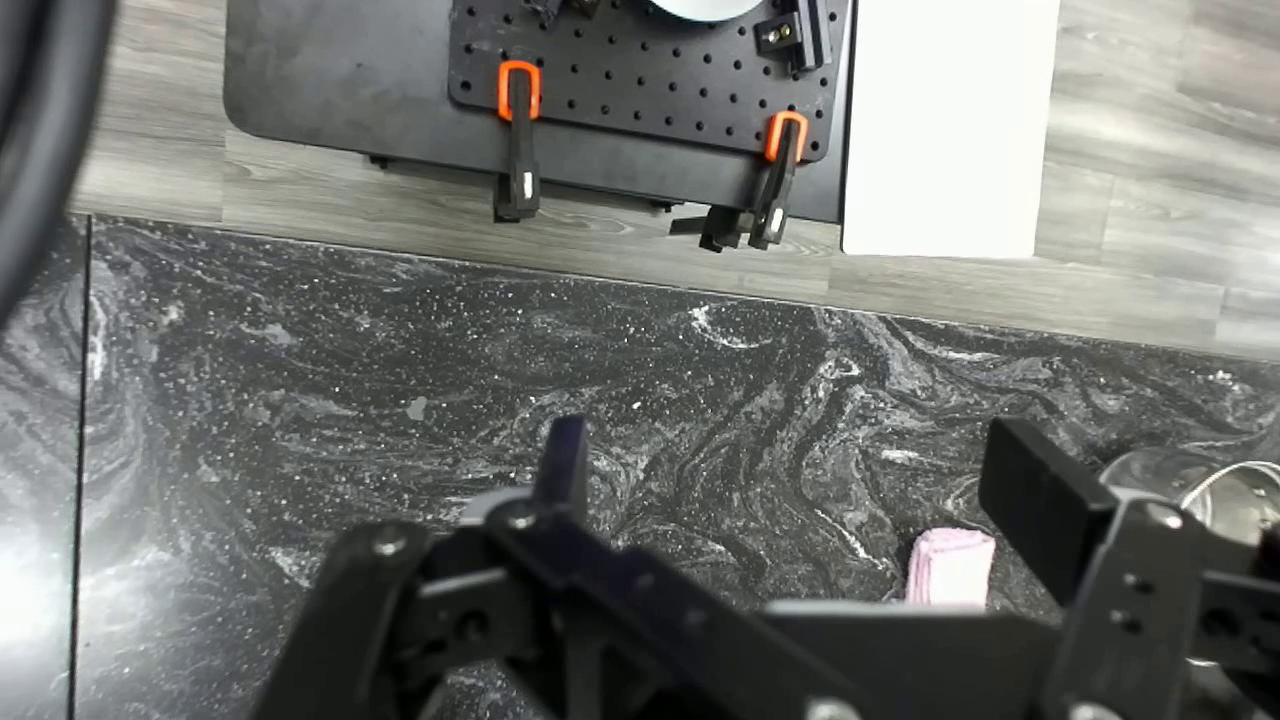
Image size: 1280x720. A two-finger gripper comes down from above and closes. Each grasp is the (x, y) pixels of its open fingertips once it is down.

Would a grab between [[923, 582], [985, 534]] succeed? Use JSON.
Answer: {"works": false, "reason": "finger_hits_object"}

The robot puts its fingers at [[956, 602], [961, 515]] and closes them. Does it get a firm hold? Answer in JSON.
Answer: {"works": true}

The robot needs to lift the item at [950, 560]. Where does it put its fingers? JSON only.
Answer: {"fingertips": [[926, 600], [971, 518]]}

